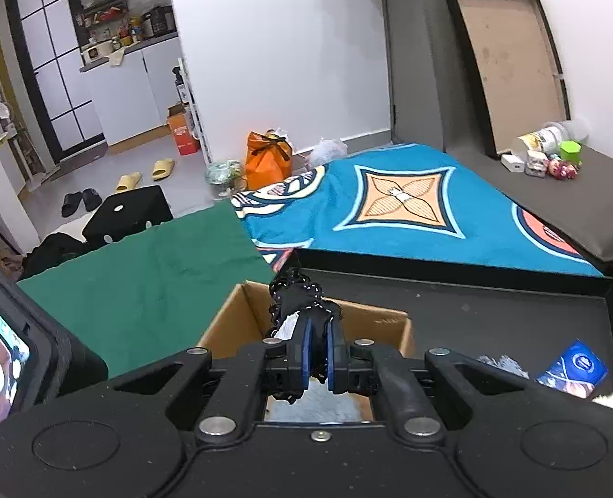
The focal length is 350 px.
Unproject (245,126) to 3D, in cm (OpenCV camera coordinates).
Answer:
(-26.3, -51.9, 141.1)

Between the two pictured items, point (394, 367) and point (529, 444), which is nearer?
point (529, 444)

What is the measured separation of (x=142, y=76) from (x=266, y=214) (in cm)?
218.4

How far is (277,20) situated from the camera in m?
1.19

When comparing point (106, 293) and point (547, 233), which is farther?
point (106, 293)

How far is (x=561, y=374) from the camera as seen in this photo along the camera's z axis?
238mm

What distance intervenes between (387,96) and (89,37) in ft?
7.81

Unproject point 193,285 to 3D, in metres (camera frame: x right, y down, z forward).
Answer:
(-0.156, 0.051, 0.462)

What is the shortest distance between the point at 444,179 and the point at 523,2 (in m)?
0.60

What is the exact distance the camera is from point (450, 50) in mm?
590

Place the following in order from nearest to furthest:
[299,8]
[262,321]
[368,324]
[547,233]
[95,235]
[368,324] → [262,321] → [547,233] → [95,235] → [299,8]

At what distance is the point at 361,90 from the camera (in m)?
1.48

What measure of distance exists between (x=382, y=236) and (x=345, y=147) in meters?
1.04

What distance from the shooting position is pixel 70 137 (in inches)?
97.81

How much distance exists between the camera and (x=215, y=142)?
1.42m

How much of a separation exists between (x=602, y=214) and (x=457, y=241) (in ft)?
1.05

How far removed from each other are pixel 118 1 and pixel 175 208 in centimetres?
201.3

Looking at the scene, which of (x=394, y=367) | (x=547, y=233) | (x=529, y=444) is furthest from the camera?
(x=547, y=233)

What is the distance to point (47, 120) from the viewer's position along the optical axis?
229.0 cm

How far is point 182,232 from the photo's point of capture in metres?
0.56

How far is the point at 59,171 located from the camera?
94.45 inches

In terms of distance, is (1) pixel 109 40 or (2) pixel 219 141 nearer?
(2) pixel 219 141

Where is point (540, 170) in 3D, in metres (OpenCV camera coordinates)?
(0.458, -0.154, 0.561)
